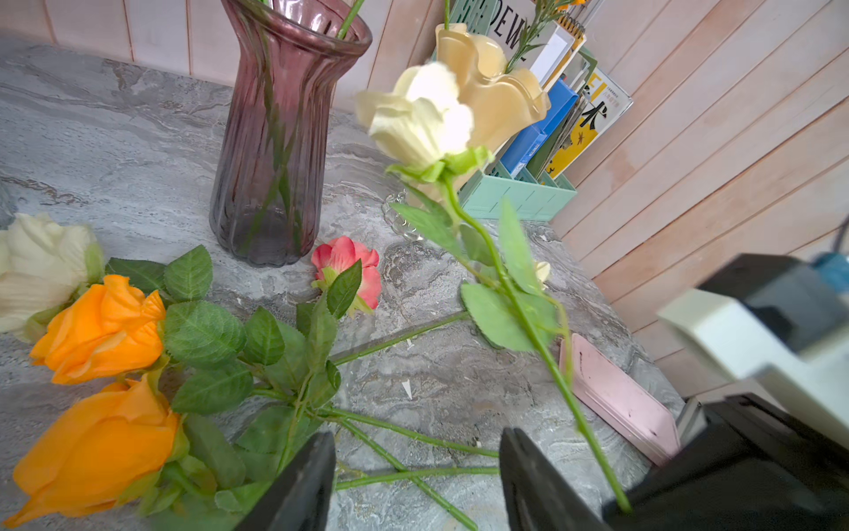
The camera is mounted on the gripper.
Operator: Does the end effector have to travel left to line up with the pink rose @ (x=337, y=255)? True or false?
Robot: true
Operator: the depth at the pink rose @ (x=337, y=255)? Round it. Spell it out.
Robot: thirty centimetres
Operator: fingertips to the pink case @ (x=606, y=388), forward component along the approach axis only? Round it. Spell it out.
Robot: twenty-four centimetres
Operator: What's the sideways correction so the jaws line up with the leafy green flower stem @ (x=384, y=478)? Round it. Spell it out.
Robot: three centimetres left
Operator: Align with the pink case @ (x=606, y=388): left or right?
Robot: right
